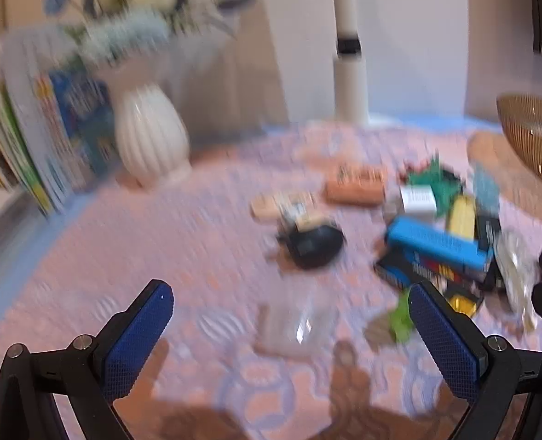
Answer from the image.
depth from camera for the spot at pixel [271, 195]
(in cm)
~27.6 cm
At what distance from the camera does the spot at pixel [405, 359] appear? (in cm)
~13.8 cm
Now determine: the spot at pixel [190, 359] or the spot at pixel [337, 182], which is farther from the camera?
the spot at pixel [337, 182]
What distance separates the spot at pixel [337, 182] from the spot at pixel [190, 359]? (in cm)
~19.1 cm
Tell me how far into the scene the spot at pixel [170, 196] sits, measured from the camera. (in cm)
~30.5 cm
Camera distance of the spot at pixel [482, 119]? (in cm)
~42.6 cm
